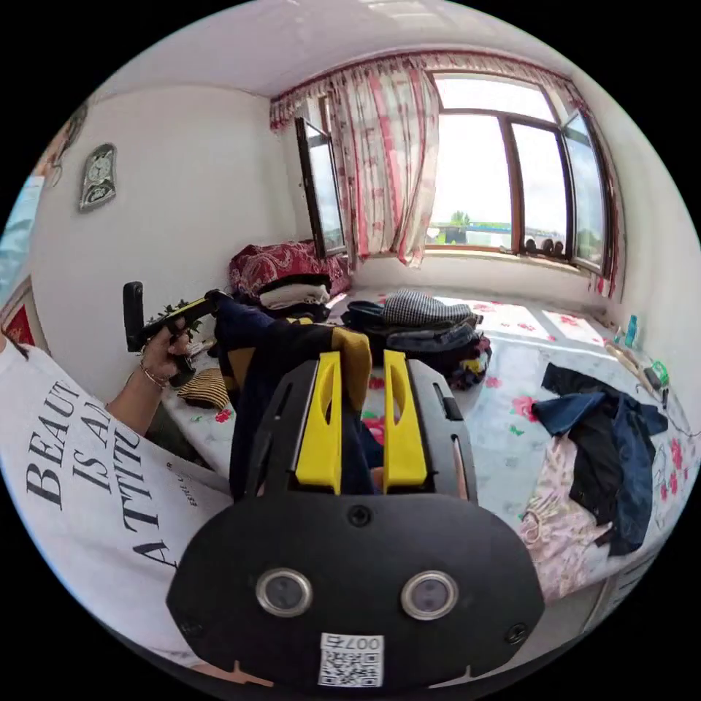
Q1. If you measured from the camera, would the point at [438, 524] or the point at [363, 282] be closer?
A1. The point at [438, 524]

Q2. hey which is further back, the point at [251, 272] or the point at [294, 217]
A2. The point at [294, 217]

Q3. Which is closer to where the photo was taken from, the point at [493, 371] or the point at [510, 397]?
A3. The point at [510, 397]

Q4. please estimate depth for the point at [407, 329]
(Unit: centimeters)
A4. 74.2 centimetres

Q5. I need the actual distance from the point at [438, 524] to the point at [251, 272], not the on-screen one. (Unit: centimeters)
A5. 167.4 centimetres

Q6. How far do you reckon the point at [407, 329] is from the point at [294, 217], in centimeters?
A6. 207.7 centimetres

